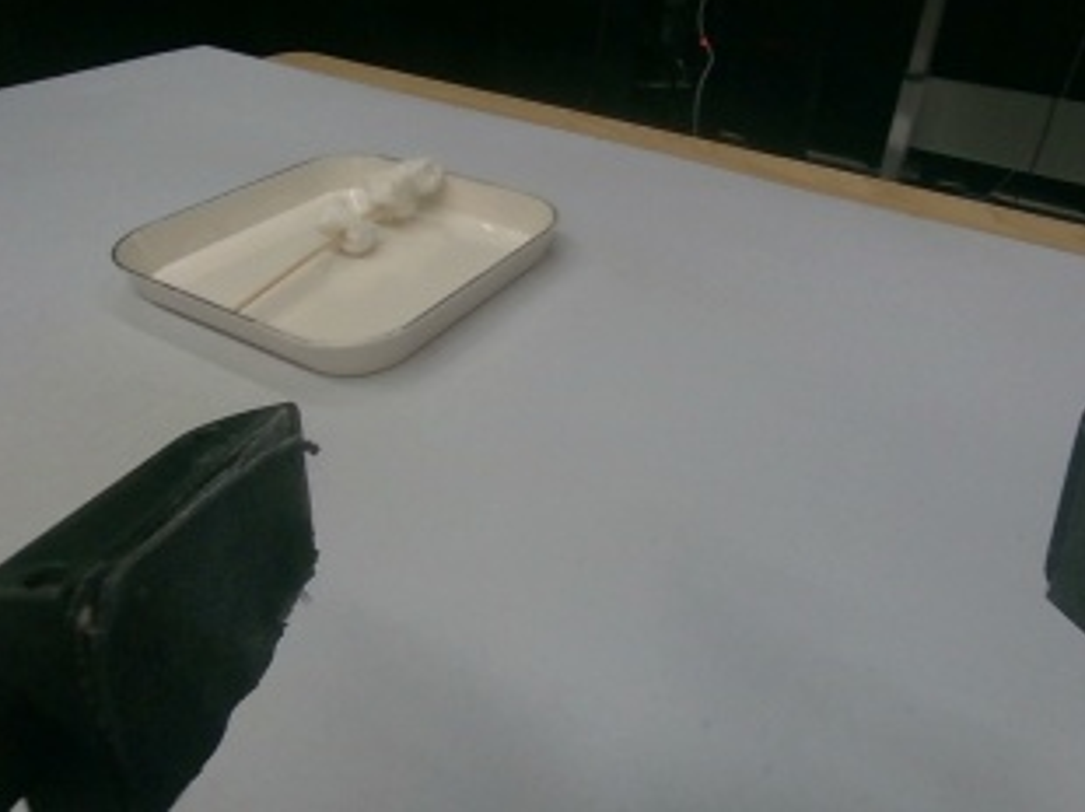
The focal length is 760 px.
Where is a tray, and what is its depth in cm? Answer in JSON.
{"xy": [351, 313], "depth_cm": 31.0}
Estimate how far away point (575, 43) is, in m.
1.625
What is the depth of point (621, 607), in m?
0.201
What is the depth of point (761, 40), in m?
1.721
